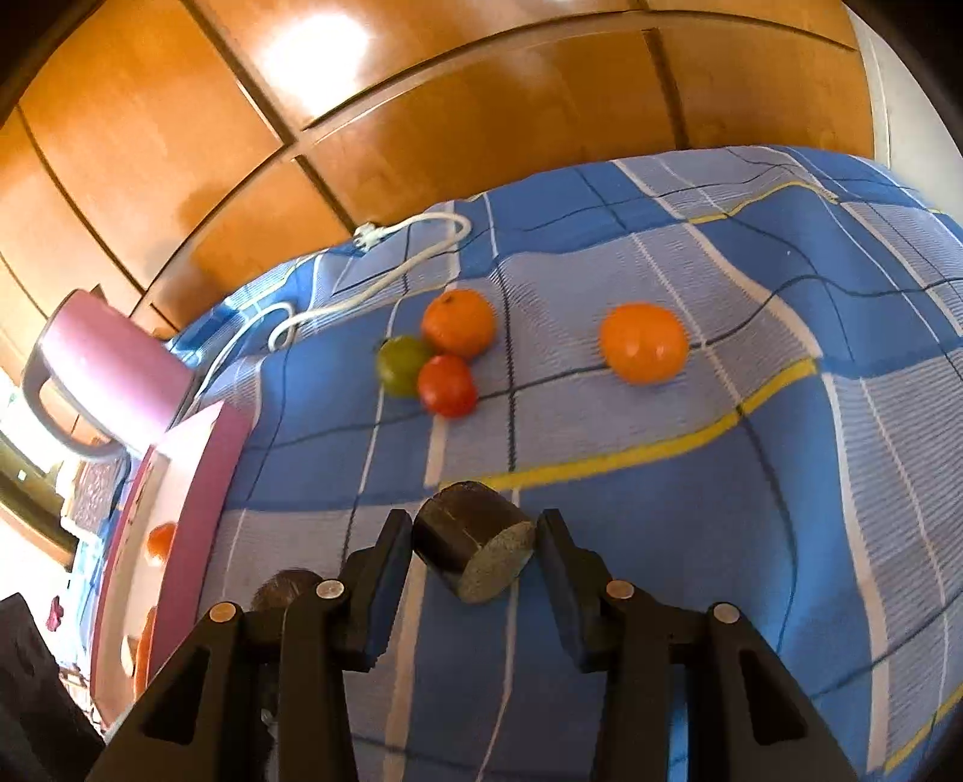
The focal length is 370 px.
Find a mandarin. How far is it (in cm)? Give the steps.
Location: (459, 322)
Endpoints: (435, 298), (487, 347)
Span in pixels = sqrt((487 - 435)^2 + (347 - 298)^2) = 71 px
Real span: about 3.8 cm
Distance from the camera = focal length * real span / span in pixels = 370 * 3.8 / 71 = 19.8 cm
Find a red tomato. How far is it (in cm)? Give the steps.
Location: (447, 385)
Endpoints: (440, 355), (453, 418)
Span in pixels = sqrt((453 - 440)^2 + (418 - 355)^2) = 64 px
Real span: about 3.1 cm
Distance from the camera = focal length * real span / span in pixels = 370 * 3.1 / 64 = 17.9 cm
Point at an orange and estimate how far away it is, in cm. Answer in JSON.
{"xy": [644, 343], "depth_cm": 13.0}
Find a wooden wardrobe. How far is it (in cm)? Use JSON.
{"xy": [422, 121], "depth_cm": 28.3}
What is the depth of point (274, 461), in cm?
22.0
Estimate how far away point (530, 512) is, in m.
0.14
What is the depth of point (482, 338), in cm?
18.6
